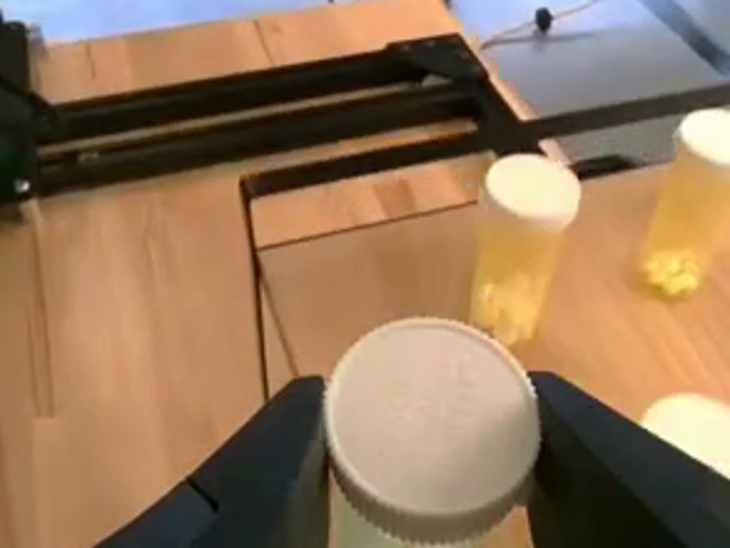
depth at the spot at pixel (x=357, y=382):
4 inches
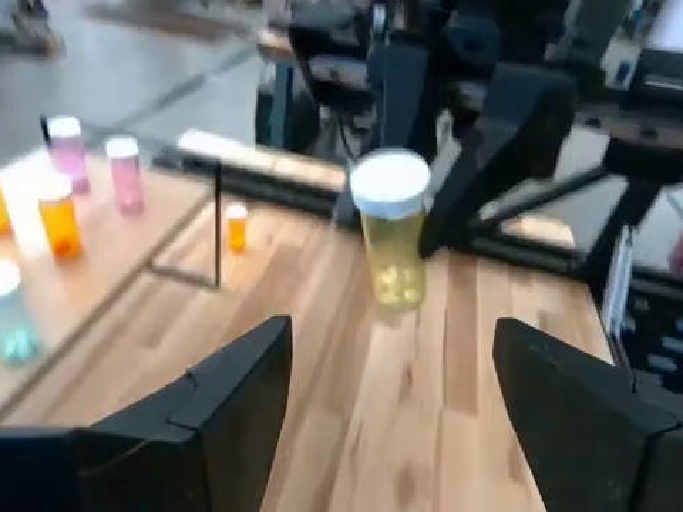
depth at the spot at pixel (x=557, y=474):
3 inches
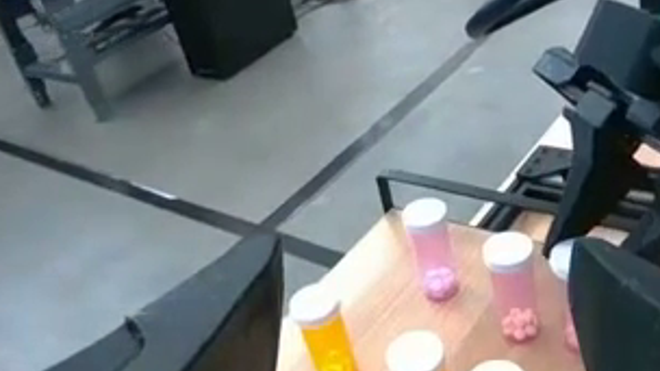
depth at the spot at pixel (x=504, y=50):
116 inches
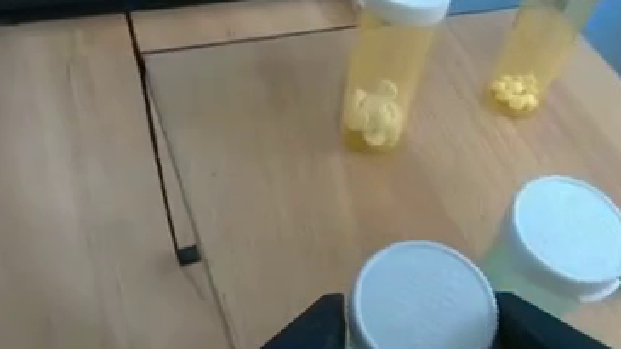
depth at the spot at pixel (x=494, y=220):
7 inches
